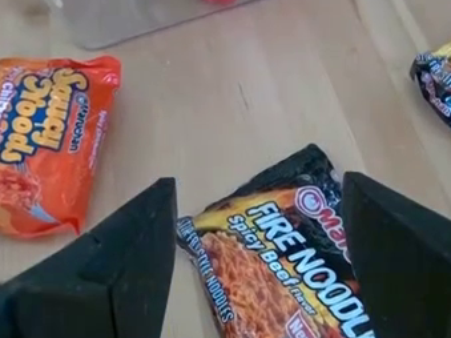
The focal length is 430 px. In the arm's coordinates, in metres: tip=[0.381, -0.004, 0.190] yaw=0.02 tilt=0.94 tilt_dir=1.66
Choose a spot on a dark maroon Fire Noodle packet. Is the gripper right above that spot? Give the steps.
Dark maroon Fire Noodle packet: pixel (286, 281)
Going straight down, the gripper lands at: (256, 315)
Offset right in the image: about 0.018 m
Offset up in the image: about 0.018 m
Image right, in the arm's axes = (cos(yaw), sin(yaw)) = (cos(0.02), sin(0.02)) = (1.000, 0.020)
Image up, in the arm's axes = (-sin(yaw), cos(yaw)) = (-0.020, 1.000)
Move = offset right * image right + offset up * image up = 0.018 * (1.000, 0.020) + 0.018 * (-0.020, 1.000) = (0.018, 0.018) m
New position = tip + move = (0.381, -0.004) + (0.018, 0.018) = (0.399, 0.014) m
Length of the move = sqrt(0.018^2 + 0.018^2) = 0.025 m
Lined up (within 0.02 m)? 0.025 >= 0.02, so no
